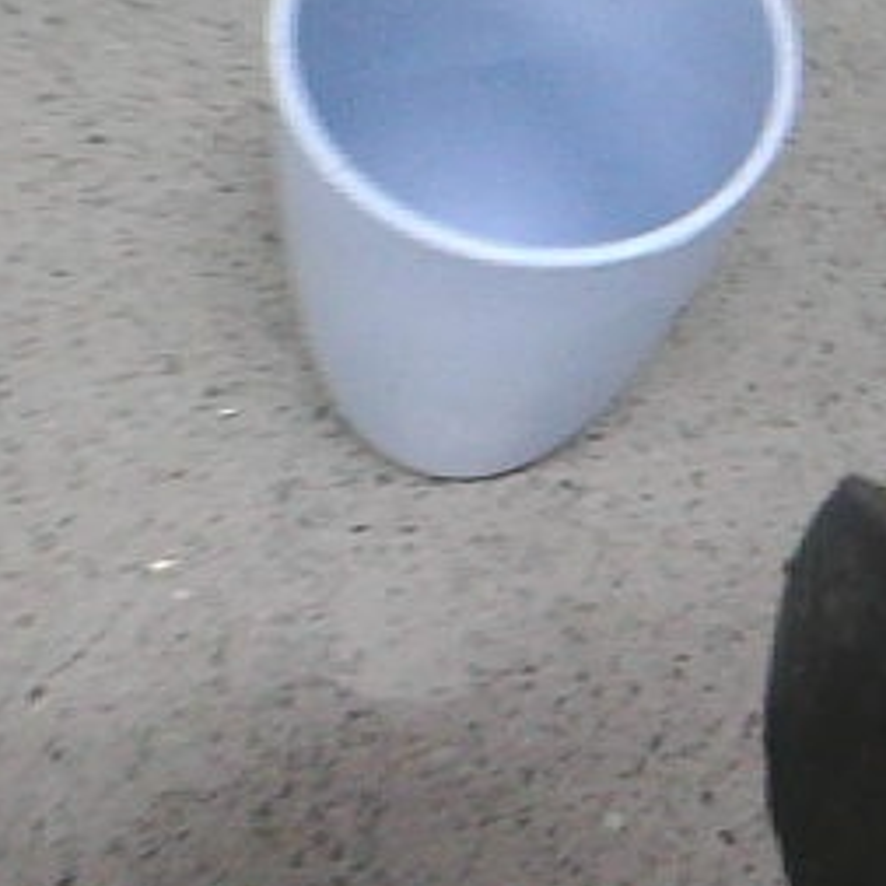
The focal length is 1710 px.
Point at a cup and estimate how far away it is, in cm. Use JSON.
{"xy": [534, 47], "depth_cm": 30.1}
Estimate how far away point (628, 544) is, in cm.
32.8
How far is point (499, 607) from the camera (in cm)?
32.1
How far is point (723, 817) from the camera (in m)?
0.304
